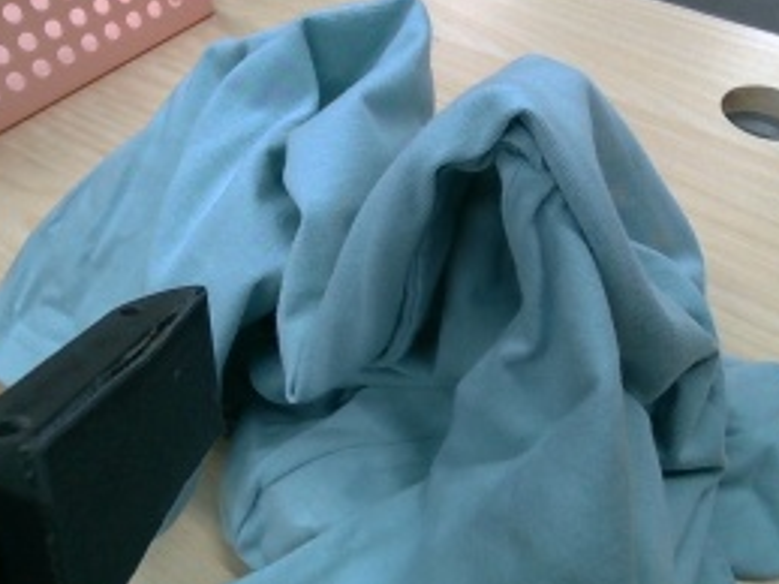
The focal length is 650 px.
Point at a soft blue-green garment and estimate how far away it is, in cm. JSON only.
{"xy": [515, 465], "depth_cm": 13.5}
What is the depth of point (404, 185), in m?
0.129
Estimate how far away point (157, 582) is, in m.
0.203
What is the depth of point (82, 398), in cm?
6.4
